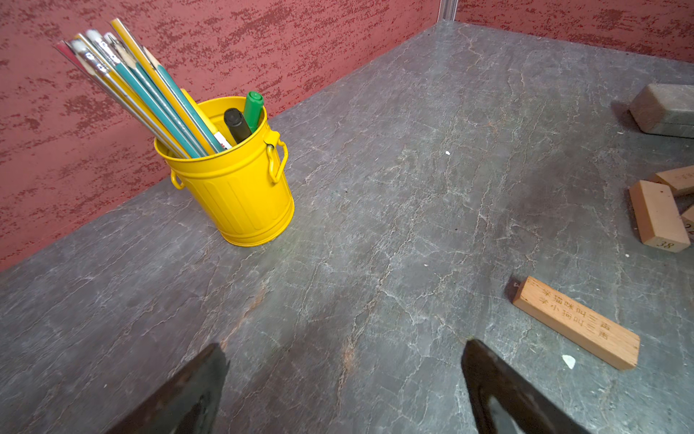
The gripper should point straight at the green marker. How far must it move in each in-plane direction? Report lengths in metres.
left: 0.078 and up: 0.077
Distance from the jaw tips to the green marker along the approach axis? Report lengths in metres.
0.168
